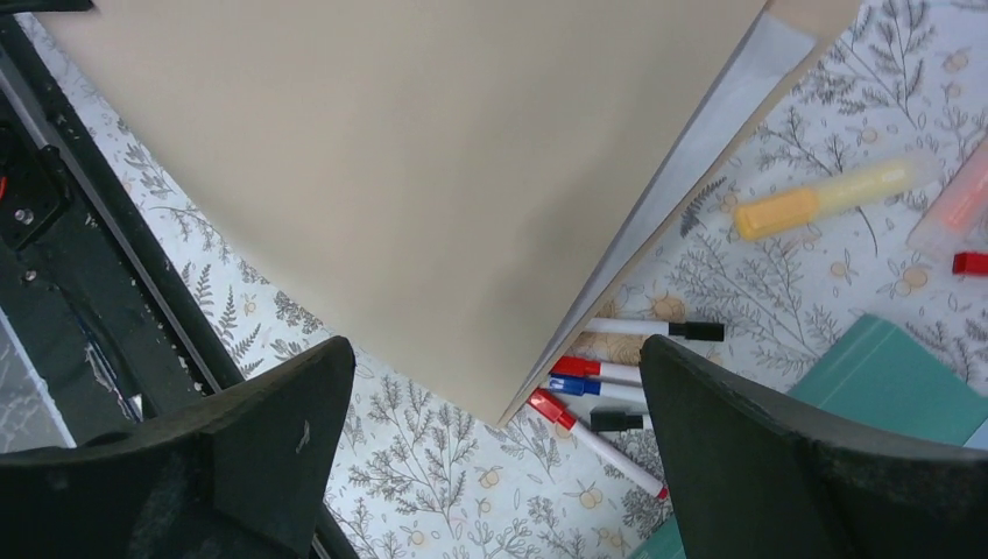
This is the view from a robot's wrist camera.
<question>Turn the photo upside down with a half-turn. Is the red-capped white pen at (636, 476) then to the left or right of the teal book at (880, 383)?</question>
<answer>Right</answer>
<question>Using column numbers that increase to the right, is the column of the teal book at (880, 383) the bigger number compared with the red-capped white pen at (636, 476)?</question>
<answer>Yes</answer>
